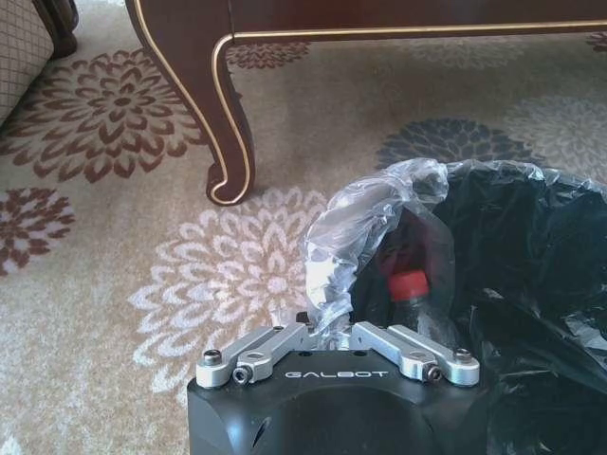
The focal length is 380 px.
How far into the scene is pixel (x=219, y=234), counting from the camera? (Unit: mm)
677 mm.
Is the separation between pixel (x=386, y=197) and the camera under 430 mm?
Yes.
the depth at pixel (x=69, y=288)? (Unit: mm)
602 mm.
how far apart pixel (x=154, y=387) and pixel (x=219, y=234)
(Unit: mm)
273 mm.
